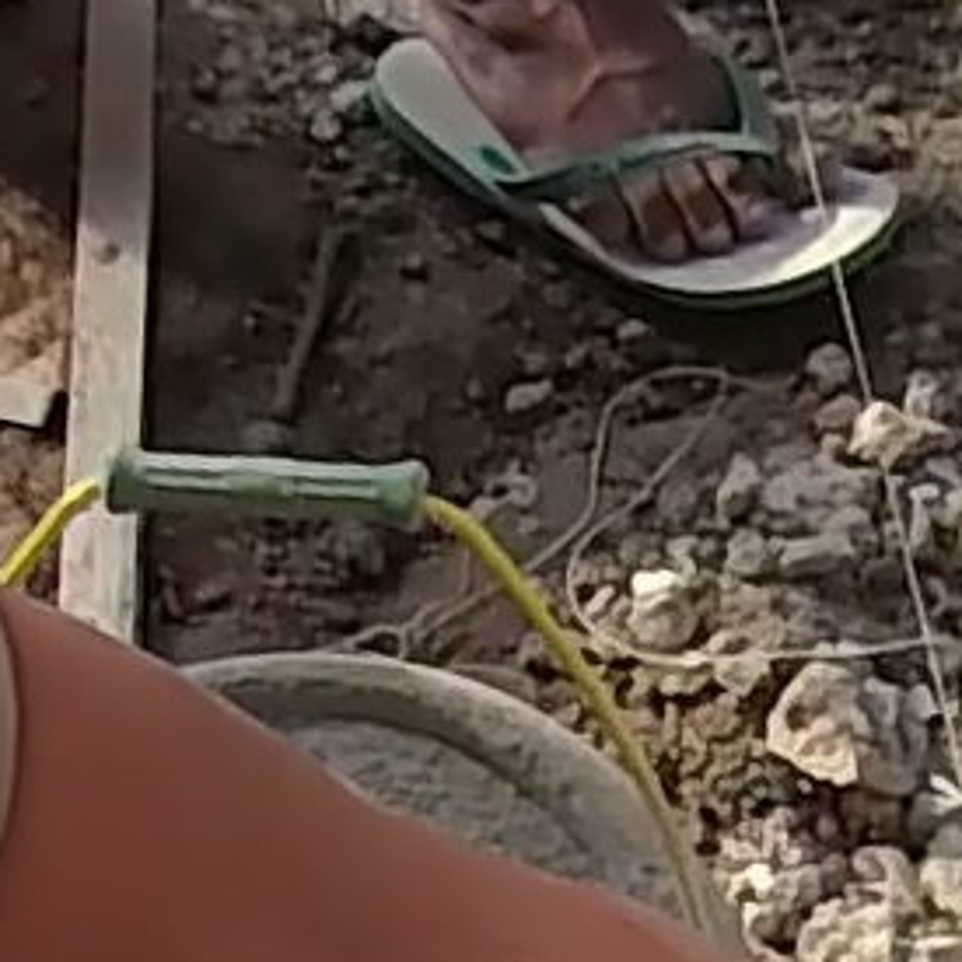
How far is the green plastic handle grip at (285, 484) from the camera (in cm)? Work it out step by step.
Edge pixels: (103, 480), (428, 497)
True span ≈ 7.5 cm
Span in the image = √((428 - 103)² + (497 - 480)²) = 325 px
Focal length ≈ 1960 px
Depth = focal length · true span / span in the image = 1960 · 7.5 / 325 = 45.2 cm
